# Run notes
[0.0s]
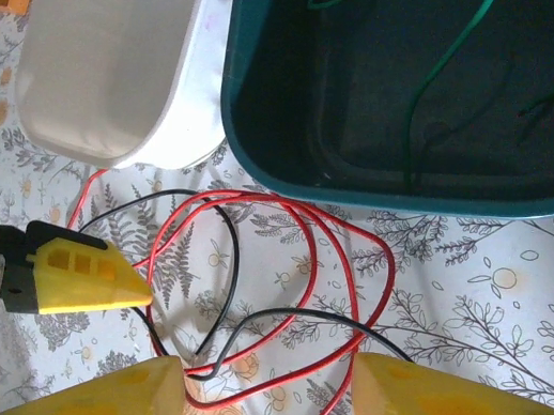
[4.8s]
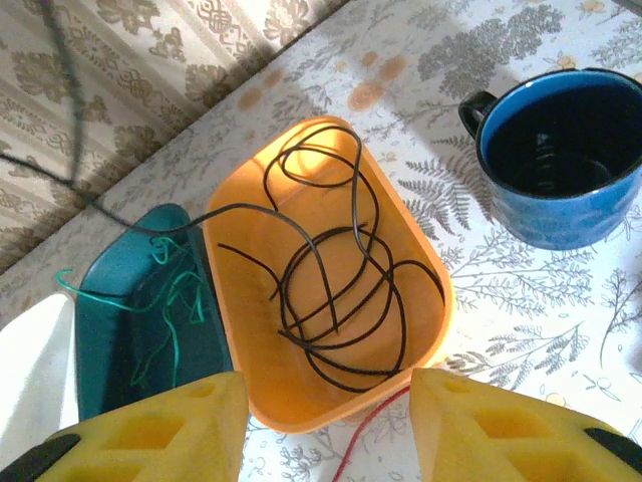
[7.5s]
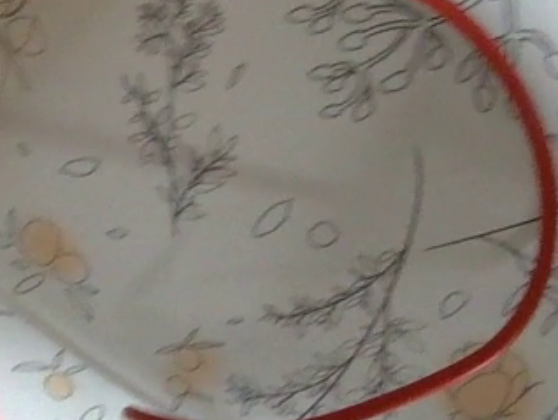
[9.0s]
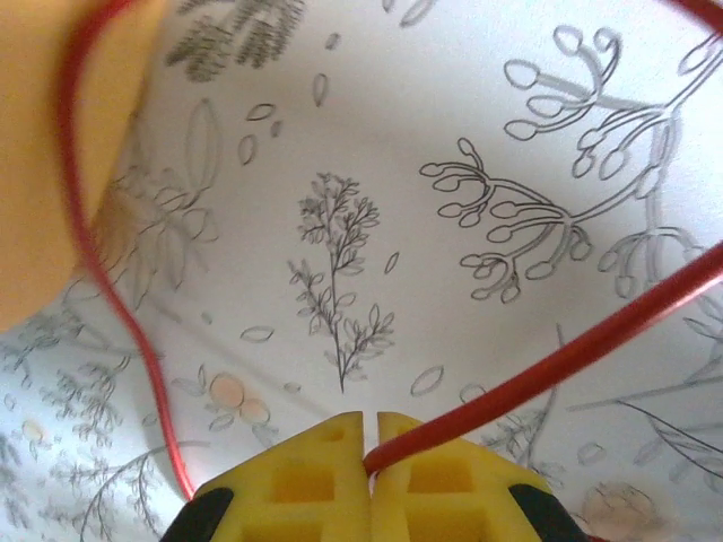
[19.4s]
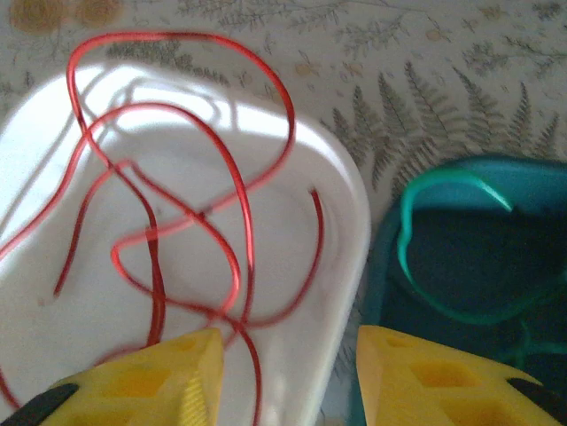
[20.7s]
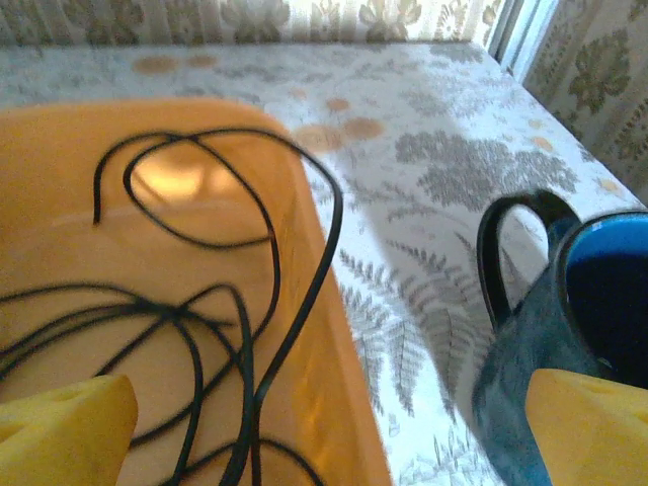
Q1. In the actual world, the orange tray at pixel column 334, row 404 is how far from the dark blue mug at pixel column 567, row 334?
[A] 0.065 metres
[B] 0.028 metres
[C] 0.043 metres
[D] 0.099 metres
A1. [A]

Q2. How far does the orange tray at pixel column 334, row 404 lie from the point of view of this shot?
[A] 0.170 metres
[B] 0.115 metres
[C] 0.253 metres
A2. [B]

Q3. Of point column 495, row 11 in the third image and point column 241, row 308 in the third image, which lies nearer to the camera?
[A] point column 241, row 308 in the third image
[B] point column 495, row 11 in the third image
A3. [B]

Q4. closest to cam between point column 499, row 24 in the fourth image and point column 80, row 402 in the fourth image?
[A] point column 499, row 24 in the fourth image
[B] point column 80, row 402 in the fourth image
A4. [A]

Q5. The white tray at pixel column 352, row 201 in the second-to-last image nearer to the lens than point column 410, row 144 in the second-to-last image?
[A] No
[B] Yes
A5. [B]

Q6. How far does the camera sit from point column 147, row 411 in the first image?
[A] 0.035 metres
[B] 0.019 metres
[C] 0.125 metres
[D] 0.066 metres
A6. [D]

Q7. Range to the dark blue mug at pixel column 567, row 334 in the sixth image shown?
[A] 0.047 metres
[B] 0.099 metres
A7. [B]

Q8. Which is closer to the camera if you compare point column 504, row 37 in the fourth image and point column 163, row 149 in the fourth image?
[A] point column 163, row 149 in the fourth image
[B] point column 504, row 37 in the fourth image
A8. [B]

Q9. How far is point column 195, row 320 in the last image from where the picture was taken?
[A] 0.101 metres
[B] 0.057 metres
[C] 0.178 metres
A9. [C]

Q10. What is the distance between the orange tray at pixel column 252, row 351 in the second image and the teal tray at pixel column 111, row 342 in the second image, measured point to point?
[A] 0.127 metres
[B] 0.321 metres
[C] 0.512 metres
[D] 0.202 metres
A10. [D]

